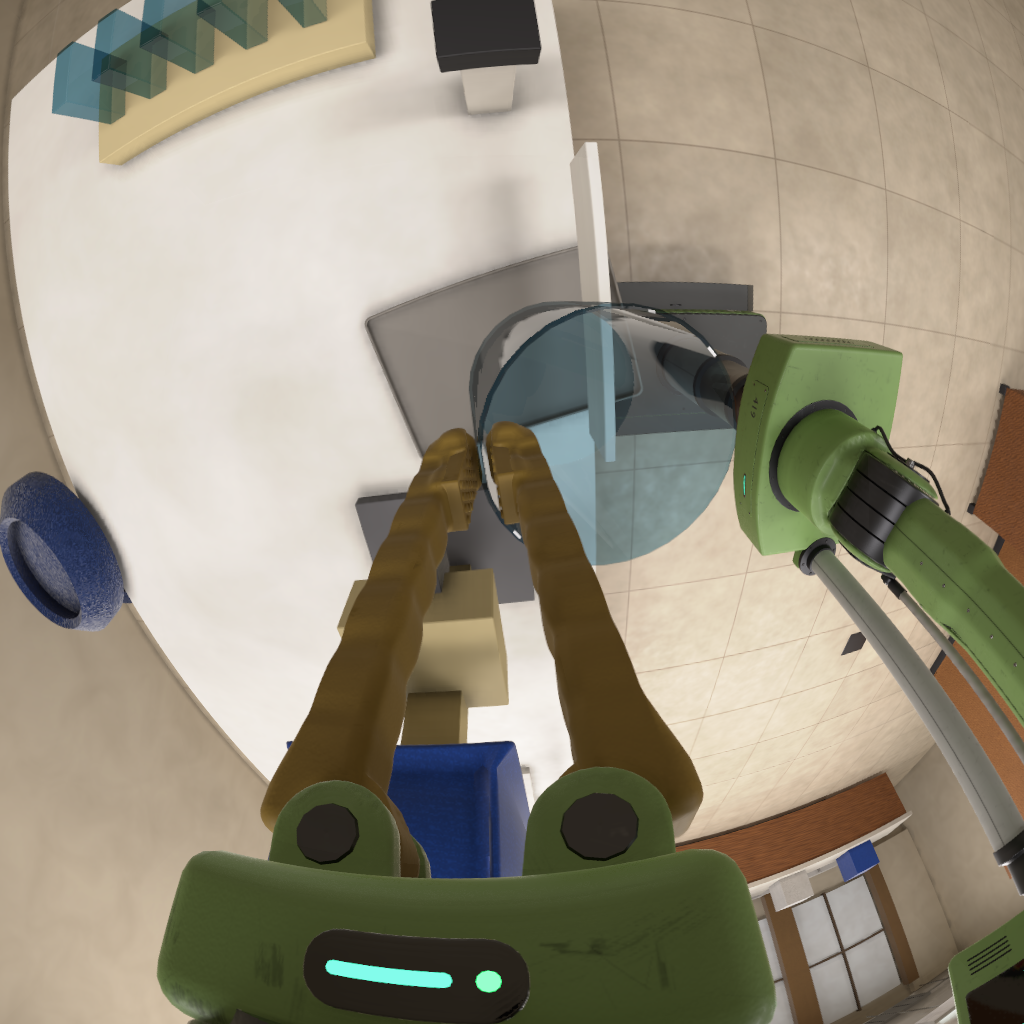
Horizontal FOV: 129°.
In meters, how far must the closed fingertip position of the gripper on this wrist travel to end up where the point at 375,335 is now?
0.531

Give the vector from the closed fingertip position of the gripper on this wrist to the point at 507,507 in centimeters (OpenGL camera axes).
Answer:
(0.9, -1.9, 3.1)

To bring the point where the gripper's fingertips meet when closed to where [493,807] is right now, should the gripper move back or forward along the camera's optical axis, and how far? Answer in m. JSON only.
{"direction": "forward", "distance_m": 0.118}

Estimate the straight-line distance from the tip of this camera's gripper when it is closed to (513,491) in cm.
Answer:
3.8

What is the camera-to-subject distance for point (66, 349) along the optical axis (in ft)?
1.796

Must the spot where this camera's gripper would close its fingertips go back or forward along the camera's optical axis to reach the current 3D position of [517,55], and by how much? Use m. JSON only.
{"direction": "forward", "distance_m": 0.109}

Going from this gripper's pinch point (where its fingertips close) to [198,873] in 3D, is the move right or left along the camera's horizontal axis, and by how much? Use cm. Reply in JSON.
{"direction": "left", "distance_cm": 2.2}

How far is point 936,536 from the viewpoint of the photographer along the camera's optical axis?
0.353m

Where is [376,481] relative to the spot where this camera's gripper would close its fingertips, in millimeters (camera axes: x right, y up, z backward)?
(-214, 30, -557)

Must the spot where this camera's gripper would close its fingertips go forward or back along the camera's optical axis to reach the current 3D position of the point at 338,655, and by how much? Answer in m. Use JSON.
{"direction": "back", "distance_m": 0.093}

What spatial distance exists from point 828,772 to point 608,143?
557.6 cm

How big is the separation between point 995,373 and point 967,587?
2.672m

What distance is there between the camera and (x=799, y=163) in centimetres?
107.8

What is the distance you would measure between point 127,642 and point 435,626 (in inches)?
105.28

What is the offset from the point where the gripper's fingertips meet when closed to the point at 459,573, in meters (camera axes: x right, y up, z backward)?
(-0.053, -0.095, -0.375)

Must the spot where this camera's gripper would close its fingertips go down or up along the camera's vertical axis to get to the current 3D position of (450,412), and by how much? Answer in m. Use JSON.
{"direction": "up", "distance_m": 0.130}

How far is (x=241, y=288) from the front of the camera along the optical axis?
0.555 m

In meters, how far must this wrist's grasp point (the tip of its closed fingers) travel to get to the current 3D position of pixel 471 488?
0.019

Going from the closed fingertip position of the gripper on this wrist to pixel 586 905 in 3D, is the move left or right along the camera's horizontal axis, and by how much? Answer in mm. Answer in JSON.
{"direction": "right", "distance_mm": 17}

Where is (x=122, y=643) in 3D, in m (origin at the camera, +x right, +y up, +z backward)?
(-2.249, -0.759, -1.868)
